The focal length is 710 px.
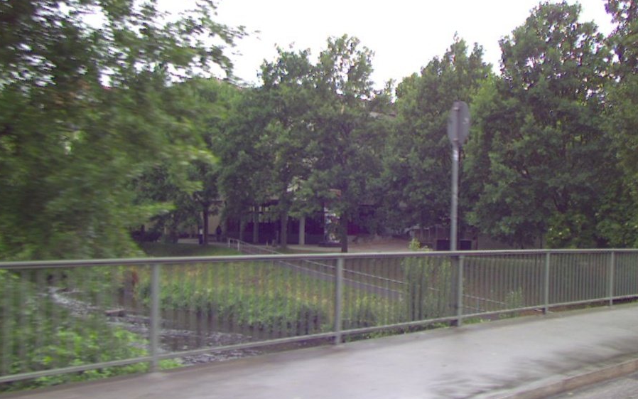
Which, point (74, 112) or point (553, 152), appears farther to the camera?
point (553, 152)

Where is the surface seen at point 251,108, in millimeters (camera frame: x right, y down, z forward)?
(-4761, -6160, 49904)

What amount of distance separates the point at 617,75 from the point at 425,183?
11134mm

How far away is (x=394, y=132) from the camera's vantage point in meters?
43.1

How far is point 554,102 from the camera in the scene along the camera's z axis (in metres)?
32.9

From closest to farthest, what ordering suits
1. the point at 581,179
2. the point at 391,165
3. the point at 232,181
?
the point at 581,179, the point at 391,165, the point at 232,181

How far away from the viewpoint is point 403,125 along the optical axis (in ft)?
139

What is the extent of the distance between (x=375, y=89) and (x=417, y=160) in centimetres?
1318

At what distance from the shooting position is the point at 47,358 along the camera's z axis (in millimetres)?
15250

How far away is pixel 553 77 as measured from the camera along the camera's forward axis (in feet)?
109

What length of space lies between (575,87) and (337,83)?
1559 centimetres

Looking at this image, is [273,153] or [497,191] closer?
[497,191]

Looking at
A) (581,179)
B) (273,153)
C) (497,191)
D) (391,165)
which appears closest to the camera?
(581,179)

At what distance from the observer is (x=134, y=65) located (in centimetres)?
866

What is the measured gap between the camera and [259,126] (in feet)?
165

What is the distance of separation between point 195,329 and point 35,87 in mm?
4458

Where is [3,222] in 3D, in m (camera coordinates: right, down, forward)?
(-3.62, 0.26, 8.13)

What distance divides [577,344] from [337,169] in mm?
36180

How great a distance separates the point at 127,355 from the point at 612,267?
11545mm

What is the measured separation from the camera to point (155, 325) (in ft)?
20.7

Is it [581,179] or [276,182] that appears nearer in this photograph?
[581,179]

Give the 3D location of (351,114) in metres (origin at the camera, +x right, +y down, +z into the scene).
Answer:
(2.07, -5.14, 44.61)

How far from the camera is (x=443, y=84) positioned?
132 feet
